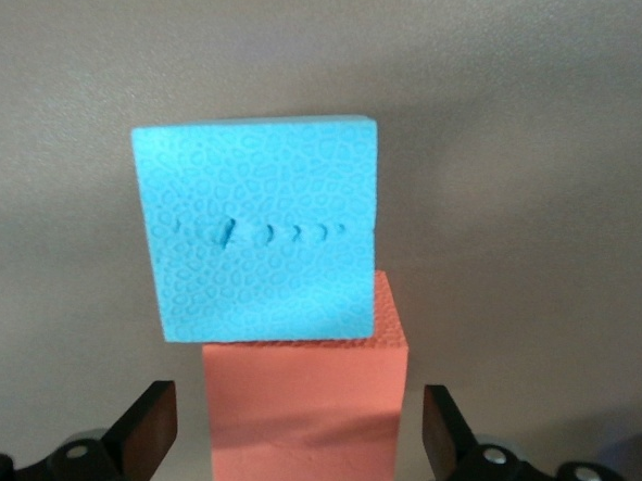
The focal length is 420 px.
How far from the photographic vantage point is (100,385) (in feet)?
0.65

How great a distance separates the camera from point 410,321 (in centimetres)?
18.3

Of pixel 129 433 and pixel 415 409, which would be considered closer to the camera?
pixel 129 433

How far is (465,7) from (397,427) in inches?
5.60

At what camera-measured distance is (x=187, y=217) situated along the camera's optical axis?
108mm

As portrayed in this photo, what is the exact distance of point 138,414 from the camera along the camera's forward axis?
0.411ft

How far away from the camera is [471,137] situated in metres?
0.16

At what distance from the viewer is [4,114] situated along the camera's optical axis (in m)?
0.16

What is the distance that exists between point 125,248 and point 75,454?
91mm

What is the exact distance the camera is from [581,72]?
0.15 m

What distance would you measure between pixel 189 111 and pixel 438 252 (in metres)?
0.11

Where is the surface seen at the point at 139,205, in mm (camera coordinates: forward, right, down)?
(170, -73, -14)

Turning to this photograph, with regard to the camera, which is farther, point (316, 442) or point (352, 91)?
point (352, 91)

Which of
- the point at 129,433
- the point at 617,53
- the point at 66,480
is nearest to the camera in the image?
the point at 66,480

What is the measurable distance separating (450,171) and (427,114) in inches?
0.92

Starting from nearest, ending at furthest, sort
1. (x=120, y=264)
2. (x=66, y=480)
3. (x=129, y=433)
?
(x=66, y=480), (x=129, y=433), (x=120, y=264)

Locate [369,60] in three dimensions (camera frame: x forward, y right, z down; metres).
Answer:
(0.151, 0.018, -0.065)

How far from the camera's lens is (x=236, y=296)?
0.11 meters

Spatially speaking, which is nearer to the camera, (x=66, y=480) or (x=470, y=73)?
(x=66, y=480)

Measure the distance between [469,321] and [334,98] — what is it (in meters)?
0.11

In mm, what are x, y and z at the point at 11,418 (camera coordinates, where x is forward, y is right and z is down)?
(204, -151, 87)

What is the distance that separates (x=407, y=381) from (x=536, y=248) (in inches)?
3.22

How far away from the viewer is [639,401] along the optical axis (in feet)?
0.64
